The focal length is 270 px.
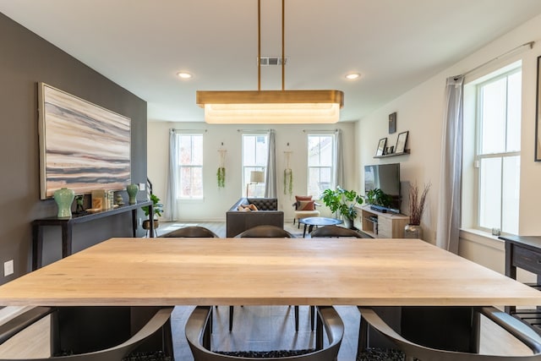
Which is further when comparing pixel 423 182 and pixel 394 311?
pixel 423 182

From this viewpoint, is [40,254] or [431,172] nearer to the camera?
[40,254]

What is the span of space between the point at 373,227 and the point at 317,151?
8.47ft

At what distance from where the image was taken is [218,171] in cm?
700

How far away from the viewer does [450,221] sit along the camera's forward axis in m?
3.21

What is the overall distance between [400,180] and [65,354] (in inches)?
186

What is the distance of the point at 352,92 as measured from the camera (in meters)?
4.41

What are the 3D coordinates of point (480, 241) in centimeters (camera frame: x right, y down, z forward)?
(233, 67, 294)

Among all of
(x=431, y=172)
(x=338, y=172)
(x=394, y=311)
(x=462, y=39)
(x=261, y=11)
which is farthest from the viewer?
(x=338, y=172)

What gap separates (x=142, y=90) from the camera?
4.36 metres

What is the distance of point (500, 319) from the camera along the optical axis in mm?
996

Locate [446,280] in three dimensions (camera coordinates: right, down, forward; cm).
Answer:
(77, 44, 116)

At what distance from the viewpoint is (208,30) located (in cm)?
251

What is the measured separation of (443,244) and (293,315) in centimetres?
220

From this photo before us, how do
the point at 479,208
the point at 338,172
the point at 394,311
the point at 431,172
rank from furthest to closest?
1. the point at 338,172
2. the point at 431,172
3. the point at 479,208
4. the point at 394,311

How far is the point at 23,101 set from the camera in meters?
2.49

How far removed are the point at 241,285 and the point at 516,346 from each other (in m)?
2.24

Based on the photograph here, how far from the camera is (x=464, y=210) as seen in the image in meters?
3.25

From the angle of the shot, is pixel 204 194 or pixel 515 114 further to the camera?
pixel 204 194

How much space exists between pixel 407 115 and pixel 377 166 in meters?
1.10

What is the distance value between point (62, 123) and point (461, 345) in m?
3.84

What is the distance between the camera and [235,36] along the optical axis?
262 centimetres

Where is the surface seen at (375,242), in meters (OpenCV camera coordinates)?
(0.73, 0.43, 1.85)
